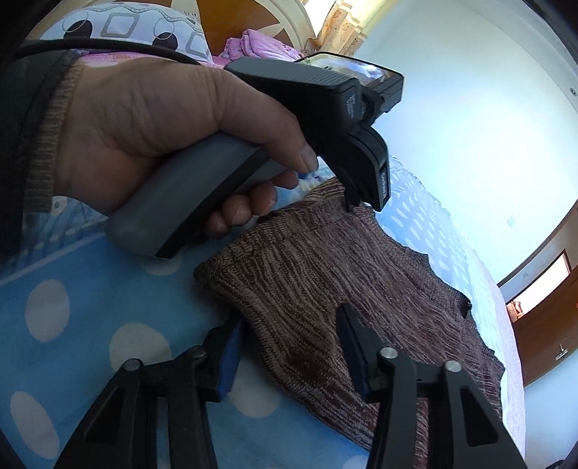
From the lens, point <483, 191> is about 59 inches away.
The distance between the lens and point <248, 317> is 4 inches.
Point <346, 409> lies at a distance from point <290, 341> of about 2 inches.
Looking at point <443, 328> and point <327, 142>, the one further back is point <443, 328>.
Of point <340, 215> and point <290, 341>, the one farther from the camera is point <340, 215>.
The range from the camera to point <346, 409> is 4 inches.
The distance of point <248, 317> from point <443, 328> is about 8 inches.
